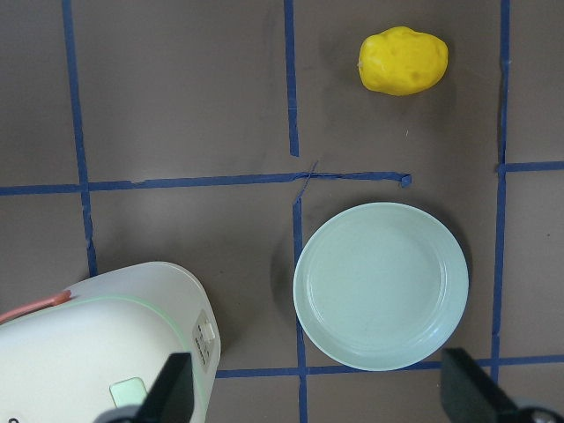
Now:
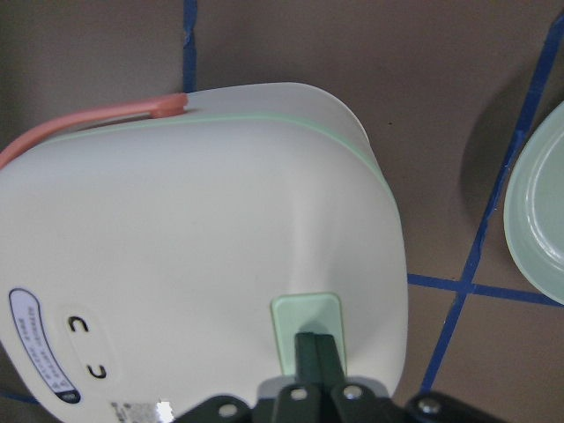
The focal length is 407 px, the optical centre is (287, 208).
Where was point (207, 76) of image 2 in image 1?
[103, 263]
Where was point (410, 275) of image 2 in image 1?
[262, 370]
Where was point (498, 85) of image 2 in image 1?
[276, 240]
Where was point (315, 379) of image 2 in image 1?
on the gripper
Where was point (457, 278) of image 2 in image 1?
[296, 365]
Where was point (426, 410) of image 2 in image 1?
on the gripper
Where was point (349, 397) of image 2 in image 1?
on the gripper
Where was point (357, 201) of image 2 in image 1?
[144, 331]
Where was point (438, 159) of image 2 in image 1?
[256, 288]
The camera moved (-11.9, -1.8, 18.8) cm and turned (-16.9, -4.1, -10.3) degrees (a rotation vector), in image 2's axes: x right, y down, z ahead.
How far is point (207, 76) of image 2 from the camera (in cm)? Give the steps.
Same point in image 1: (103, 263)
Lens distortion: small
Without the rotation = (103, 263) rotated by (16.9, 4.1, 10.3) degrees = (139, 112)
Disparity in x = 139 - 207 = -68 px
Pixels from centre = 139 - 287 = -148 px
Depth = (focal length * move right - pixels from centre * move ahead) / disparity = (407 * (-11.9) - (-148) * 18.8) / (-68) = (-4843.3 - (-2782.4)) / (-68) = -2060.9 / (-68) = 30.3 cm
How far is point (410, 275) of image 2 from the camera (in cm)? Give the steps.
Same point in image 1: (262, 370)
Lens distortion: small
Without the rotation = (262, 370) rotated by (16.9, 4.1, 10.3) degrees = (276, 239)
Disparity in x = 276 - 410 = -134 px
Pixels from centre = 276 - 287 = -11 px
Depth = (focal length * move right - pixels from centre * move ahead) / disparity = (407 * (-11.9) - (-11) * 18.8) / (-134) = (-4843.3 - (-206.8)) / (-134) = -4636.5 / (-134) = 34.6 cm
